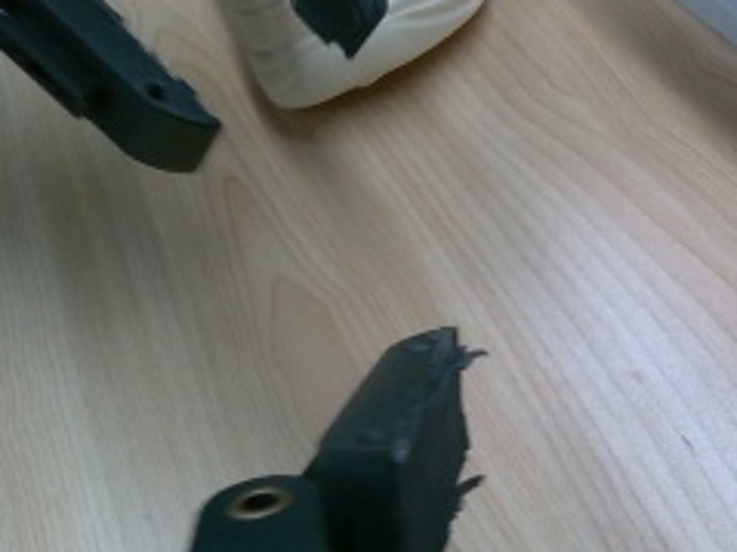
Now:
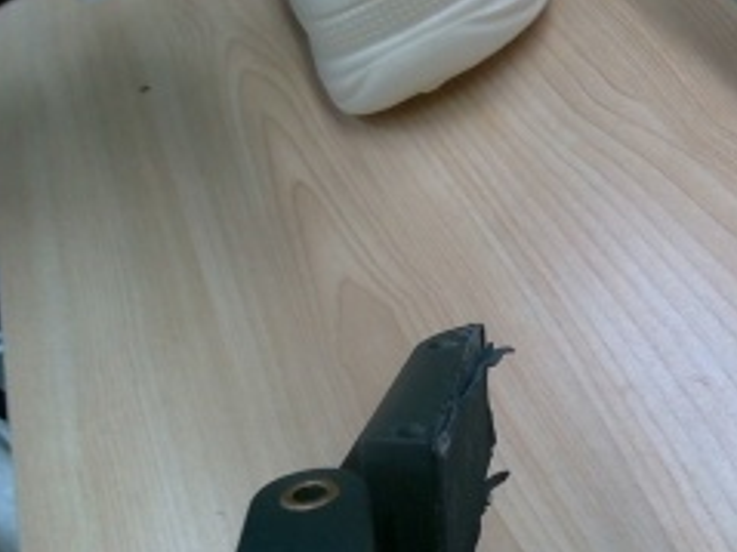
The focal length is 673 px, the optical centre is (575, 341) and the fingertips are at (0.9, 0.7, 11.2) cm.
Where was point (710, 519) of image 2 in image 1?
[643, 512]
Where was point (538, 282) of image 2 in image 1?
[474, 279]
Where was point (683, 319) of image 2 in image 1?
[617, 315]
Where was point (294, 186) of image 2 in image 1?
[226, 180]
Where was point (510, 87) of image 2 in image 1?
[448, 82]
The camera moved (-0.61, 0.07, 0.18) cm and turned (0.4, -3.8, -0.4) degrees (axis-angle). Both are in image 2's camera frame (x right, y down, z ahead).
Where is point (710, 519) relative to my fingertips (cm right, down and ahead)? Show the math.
In image 1: (643, 512)
Lens distortion: small
Without the rotation = (643, 512) rotated by (-0.4, 3.8, 0.4) degrees = (687, 519)
Parallax in x = 687 − 710 = -23 px
Pixels from centre = 687 − 575 = 112 px
Depth = (focal length × move right − pixels from centre × move ahead) / parallax = (673 × (-0.61) − 112 × 0.18) / (-23) = (-410.53 − 20.16) / (-23) = -430.69 / (-23) = 18.7 cm
Right of the camera = (x − centre x) × depth / focal length = (710 − 575) × 18.7 / 673 = 3.8 cm
Down from the camera = (y − centre y) × depth / focal length = (519 − 341) × 18.7 / 673 = 4.9 cm
Offset = (right, down, depth) − fingertips = (3.8, 4.9, 18.7) − (0.9, 0.7, 11.2) = (2.9, 4.2, 7.5) cm
Between the fingers? no
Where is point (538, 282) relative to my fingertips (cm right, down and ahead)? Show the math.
In image 1: (474, 279)
Lens distortion: small
Without the rotation = (474, 279) rotated by (-0.4, 3.8, 0.4) degrees = (520, 284)
Parallax in x = 520 − 538 = -18 px
Pixels from centre = 520 − 575 = -55 px
Depth = (focal length × move right − pixels from centre × move ahead) / parallax = (673 × (-0.61) − (-55) × 0.18) / (-18) = (-410.53 − (-9.9)) / (-18) = -400.63 / (-18) = 22.3 cm
Right of the camera = (x − centre x) × depth / focal length = (538 − 575) × 22.3 / 673 = -1.2 cm
Down from the camera = (y − centre y) × depth / focal length = (282 − 341) × 22.3 / 673 = -2.0 cm
Offset = (right, down, depth) − fingertips = (-1.2, -2.0, 22.3) − (0.9, 0.7, 11.2) = (-2.1, -2.7, 11.1) cm
Between the fingers? no
